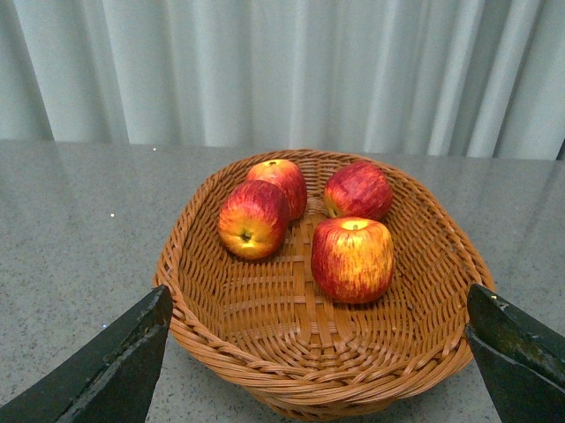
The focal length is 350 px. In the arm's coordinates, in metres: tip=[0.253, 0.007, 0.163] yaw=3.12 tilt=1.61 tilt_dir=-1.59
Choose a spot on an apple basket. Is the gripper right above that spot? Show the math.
Apple basket: at (213, 338)
Going straight down, the gripper lands: below the image
Error right in the image ≈ -0.044 m
Error up in the image ≈ 0.056 m
Image right, in the arm's axes = (cos(yaw), sin(yaw)) = (cos(3.12), sin(3.12)) = (-1.000, 0.022)
Image up, in the arm's axes = (-sin(yaw), cos(yaw)) = (-0.022, -1.000)
Move = error right × image right + error up × image up = -0.044 × (-1.000, 0.022) + 0.056 × (-0.022, -1.000) = (0.043, -0.057) m
New position = tip + move = (0.253, 0.007) + (0.043, -0.057) = (0.296, -0.050) m
Length of the move = √(0.043² + (-0.057)²) = 0.071 m
Lined up (within 0.02 m)? 0.071 ≥ 0.02, so no
